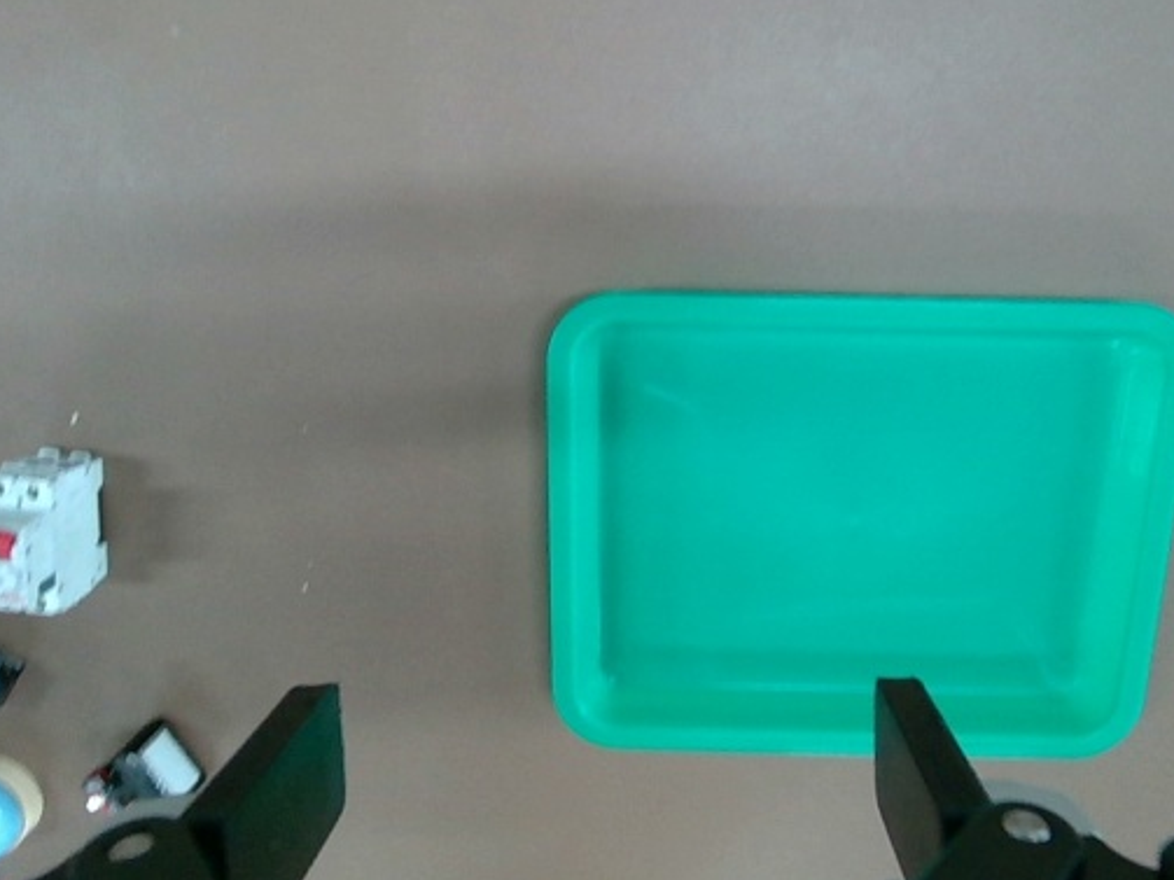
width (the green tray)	12.9 in
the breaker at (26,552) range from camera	17.8 in
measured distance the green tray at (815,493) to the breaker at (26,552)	16.1 in
